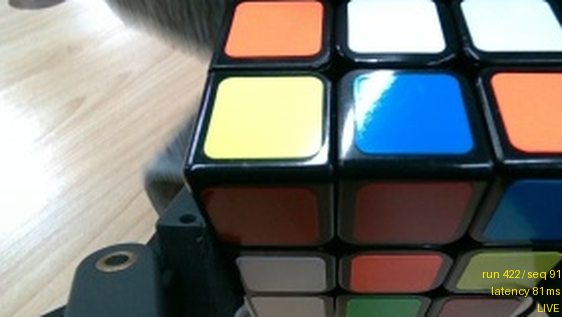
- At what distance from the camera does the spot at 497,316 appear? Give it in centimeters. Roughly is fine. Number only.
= 9
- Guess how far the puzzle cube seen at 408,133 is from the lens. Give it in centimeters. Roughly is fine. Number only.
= 6
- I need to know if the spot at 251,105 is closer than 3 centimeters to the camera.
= nope
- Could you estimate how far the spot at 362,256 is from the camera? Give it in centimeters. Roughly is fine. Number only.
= 8
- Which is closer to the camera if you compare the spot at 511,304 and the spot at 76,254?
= spot at 511,304
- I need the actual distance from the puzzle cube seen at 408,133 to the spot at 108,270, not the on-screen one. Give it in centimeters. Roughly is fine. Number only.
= 5
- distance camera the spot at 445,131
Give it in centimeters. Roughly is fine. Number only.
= 6
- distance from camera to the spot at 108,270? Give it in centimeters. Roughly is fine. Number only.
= 7
